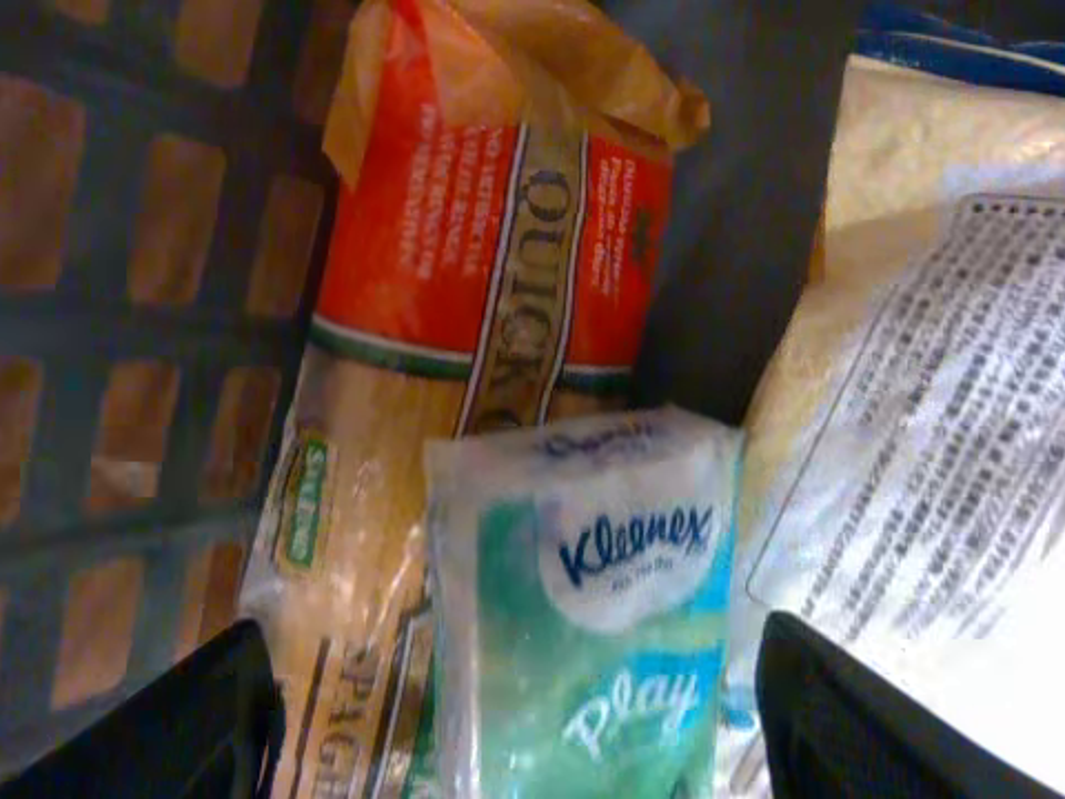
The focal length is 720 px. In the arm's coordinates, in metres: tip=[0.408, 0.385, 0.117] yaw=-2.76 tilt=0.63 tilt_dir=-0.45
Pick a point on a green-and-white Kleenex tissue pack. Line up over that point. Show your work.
Green-and-white Kleenex tissue pack: pixel (573, 602)
Spot straight below the gripper: (576, 612)
Offset right in the image ≈ -0.001 m
Offset up in the image ≈ 0.002 m
Image right, in the arm's axes = (cos(yaw), sin(yaw)) = (cos(-2.76), sin(-2.76)) = (-0.928, -0.372)
Image up, in the arm's axes = (-sin(yaw), cos(yaw)) = (0.372, -0.928)
Move = offset right × image right + offset up × image up = -0.001 × (-0.928, -0.372) + 0.002 × (0.372, -0.928) = (0.002, -0.001) m
New position = tip + move = (0.408, 0.385) + (0.002, -0.001) = (0.410, 0.384) m
Length of the move = √(0.002² + (-0.001)²) = 0.002 m
Already lined up (within 0.02 m)? 0.002 < 0.02, so yes
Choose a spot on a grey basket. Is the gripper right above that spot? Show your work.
Grey basket: pixel (7, 334)
Spot straight below the gripper: (576, 612)
Offset right in the image ≈ -0.070 m
Offset up in the image ≈ 0.043 m
Image right, in the arm's axes = (cos(yaw), sin(yaw)) = (cos(-2.76), sin(-2.76)) = (-0.928, -0.372)
Image up, in the arm's axes = (-sin(yaw), cos(yaw)) = (0.372, -0.928)
Move = offset right × image right + offset up × image up = -0.070 × (-0.928, -0.372) + 0.043 × (0.372, -0.928) = (0.081, -0.014) m
New position = tip + move = (0.408, 0.385) + (0.081, -0.014) = (0.489, 0.371) m
Length of the move = √(0.081² + (-0.014)²) = 0.082 m
Lined up (within 0.02 m)? 0.082 ≥ 0.02, so no
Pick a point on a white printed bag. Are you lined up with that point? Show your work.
White printed bag: pixel (1006, 400)
Spot straight below the gripper: (576, 612)
Offset right in the image ≈ 0.063 m
Offset up in the image ≈ 0.035 m
Image right, in the arm's axes = (cos(yaw), sin(yaw)) = (cos(-2.76), sin(-2.76)) = (-0.928, -0.372)
Image up, in the arm's axes = (-sin(yaw), cos(yaw)) = (0.372, -0.928)
Move = offset right × image right + offset up × image up = 0.063 × (-0.928, -0.372) + 0.035 × (0.372, -0.928) = (-0.045, -0.056) m
New position = tip + move = (0.408, 0.385) + (-0.045, -0.056) = (0.363, 0.329) m
Length of the move = √((-0.045)² + (-0.056)²) = 0.072 m
Lined up (within 0.02 m)? 0.072 ≥ 0.02, so no
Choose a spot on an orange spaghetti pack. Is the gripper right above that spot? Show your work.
Orange spaghetti pack: pixel (473, 247)
Spot straight below the gripper: (576, 612)
Offset right in the image ≈ -0.024 m
Offset up in the image ≈ 0.063 m
Image right, in the arm's axes = (cos(yaw), sin(yaw)) = (cos(-2.76), sin(-2.76)) = (-0.928, -0.372)
Image up, in the arm's axes = (-sin(yaw), cos(yaw)) = (0.372, -0.928)
Move = offset right × image right + offset up × image up = -0.024 × (-0.928, -0.372) + 0.063 × (0.372, -0.928) = (0.046, -0.050) m
New position = tip + move = (0.408, 0.385) + (0.046, -0.050) = (0.454, 0.335) m
Length of the move = √(0.046² + (-0.050)²) = 0.068 m
Lined up (within 0.02 m)? 0.068 ≥ 0.02, so no
